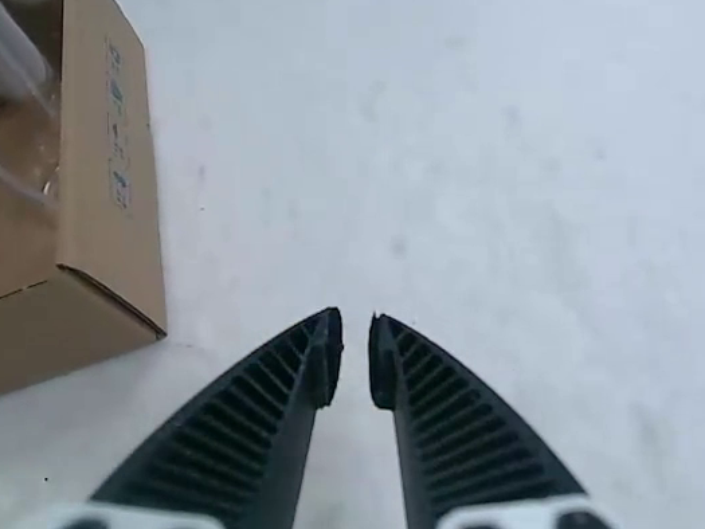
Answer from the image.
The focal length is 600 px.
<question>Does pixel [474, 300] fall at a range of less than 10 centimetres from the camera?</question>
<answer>No</answer>
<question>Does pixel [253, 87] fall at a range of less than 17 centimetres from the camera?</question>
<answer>No</answer>
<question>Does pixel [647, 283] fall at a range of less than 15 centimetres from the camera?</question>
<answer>No</answer>
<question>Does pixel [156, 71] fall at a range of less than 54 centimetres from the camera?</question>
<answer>Yes</answer>
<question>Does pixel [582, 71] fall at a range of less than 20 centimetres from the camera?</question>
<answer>No</answer>
